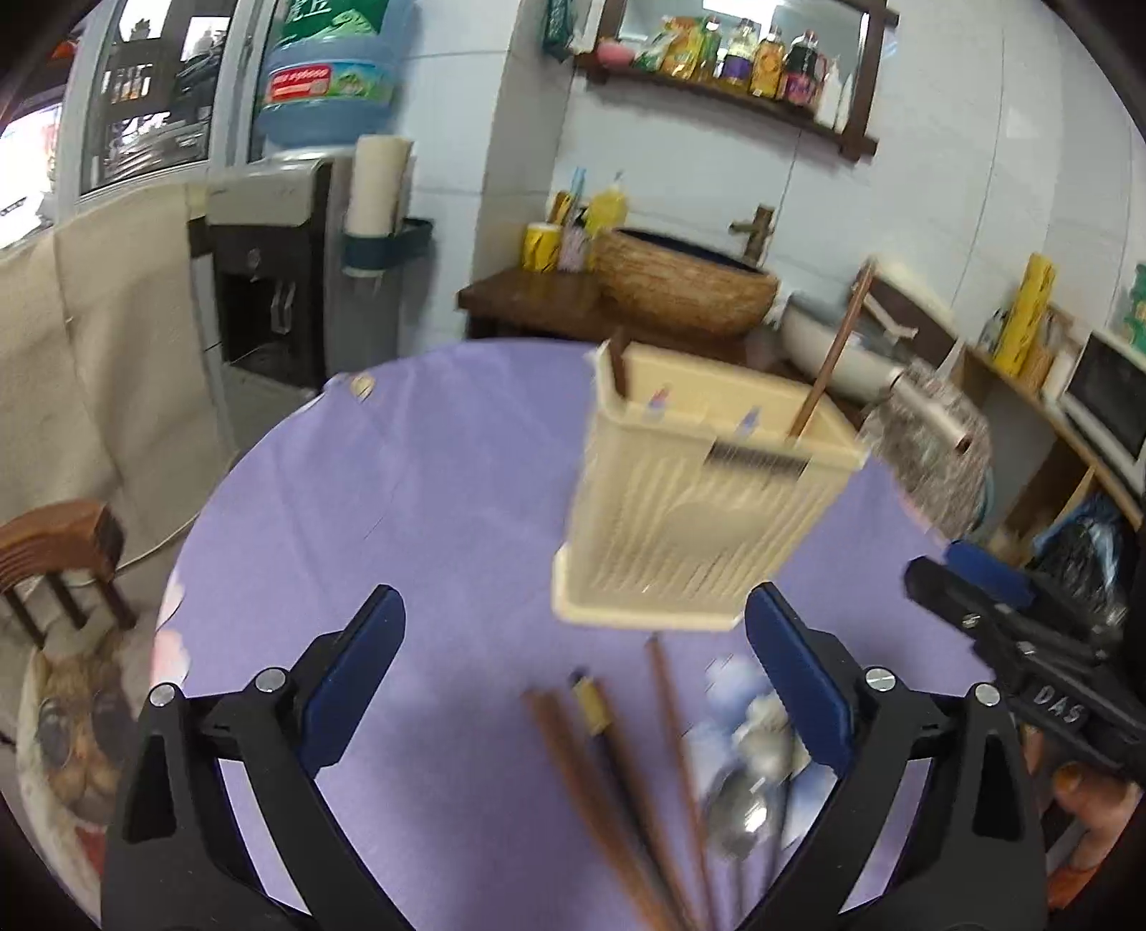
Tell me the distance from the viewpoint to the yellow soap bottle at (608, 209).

The camera is 37.3 inches from the yellow soap bottle at (608, 209).

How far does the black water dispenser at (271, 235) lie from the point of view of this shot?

It's about 20.6 inches away.

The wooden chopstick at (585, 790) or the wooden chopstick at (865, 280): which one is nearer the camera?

The wooden chopstick at (585, 790).

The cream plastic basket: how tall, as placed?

It's 6.0 inches tall.

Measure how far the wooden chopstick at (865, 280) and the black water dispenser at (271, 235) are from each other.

Just about 31.0 inches.

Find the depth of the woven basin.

Around 27.6 inches.

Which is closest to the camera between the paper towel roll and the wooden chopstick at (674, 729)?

The wooden chopstick sits closer.

